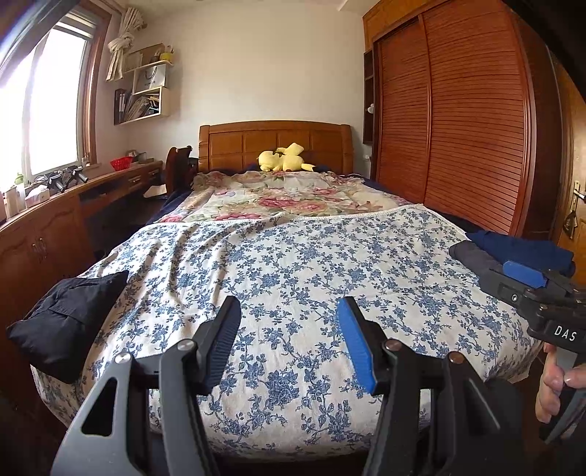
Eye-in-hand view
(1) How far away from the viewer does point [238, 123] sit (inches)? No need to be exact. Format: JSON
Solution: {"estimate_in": 72}
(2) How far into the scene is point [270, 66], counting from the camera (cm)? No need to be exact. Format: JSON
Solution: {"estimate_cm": 166}
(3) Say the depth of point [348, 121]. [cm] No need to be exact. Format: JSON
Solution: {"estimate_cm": 199}
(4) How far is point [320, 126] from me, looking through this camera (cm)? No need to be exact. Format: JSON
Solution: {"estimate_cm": 193}
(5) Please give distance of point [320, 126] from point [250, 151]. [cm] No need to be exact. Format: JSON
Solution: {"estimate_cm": 71}
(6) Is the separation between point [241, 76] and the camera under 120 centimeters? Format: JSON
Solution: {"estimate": false}
